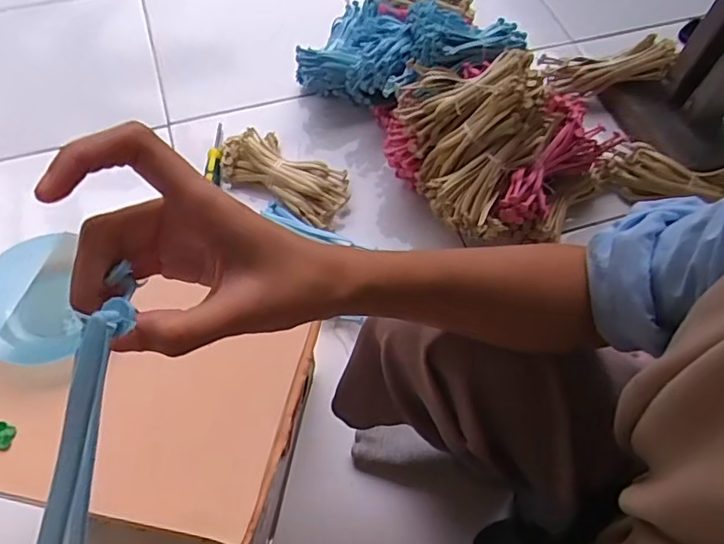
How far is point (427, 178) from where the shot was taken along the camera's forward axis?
80.2 cm

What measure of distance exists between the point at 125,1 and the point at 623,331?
1.73m

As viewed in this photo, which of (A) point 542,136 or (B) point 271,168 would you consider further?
(B) point 271,168

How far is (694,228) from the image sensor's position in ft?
0.95

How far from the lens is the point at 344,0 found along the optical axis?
3.993 ft

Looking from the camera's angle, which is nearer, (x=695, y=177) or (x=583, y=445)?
(x=583, y=445)

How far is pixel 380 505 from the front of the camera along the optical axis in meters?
0.68

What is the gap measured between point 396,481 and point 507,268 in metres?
0.45

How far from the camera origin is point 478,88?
2.527 ft

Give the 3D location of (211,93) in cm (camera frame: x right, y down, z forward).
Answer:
(-40.8, -48.5, 151.7)

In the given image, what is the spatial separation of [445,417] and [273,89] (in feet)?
4.25

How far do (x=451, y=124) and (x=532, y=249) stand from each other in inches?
18.71

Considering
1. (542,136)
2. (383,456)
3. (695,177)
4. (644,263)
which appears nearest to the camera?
(644,263)

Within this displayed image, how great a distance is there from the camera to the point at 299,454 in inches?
26.98

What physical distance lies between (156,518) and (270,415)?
0.12m

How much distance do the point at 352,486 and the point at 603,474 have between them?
341 mm

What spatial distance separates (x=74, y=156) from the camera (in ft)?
0.66

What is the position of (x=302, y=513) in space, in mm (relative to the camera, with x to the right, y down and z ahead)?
(-70, 285, 660)

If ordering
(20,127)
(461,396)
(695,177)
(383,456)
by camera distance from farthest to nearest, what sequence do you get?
(20,127)
(695,177)
(383,456)
(461,396)

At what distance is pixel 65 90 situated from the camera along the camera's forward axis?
1910 millimetres

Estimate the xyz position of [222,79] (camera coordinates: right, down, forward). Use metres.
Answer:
(-0.368, -0.508, 1.473)

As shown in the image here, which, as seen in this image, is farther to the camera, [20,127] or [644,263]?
[20,127]

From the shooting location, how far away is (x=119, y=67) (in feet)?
6.15
